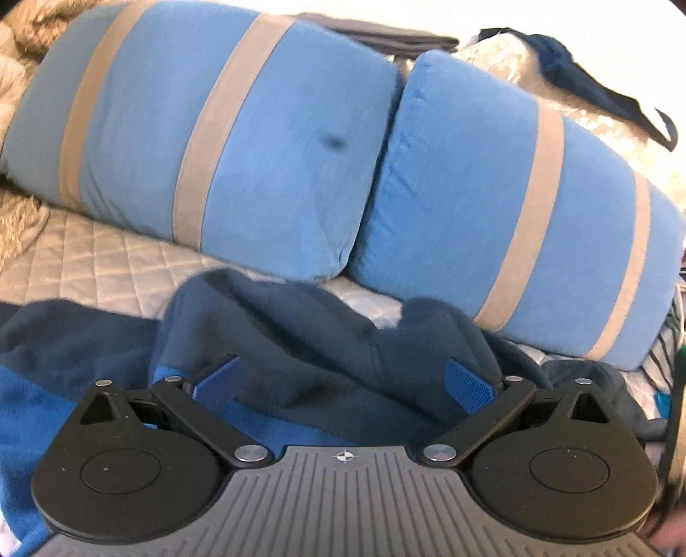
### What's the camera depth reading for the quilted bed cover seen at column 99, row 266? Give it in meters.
It's about 0.29 meters away.

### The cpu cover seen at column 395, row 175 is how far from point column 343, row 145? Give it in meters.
I can't tell, because I don't see any cpu cover.

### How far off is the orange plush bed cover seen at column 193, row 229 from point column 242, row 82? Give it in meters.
I don't see an orange plush bed cover.

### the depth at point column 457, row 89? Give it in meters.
Looks like 0.32 meters.

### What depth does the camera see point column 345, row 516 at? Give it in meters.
Somewhere near 0.04 meters.

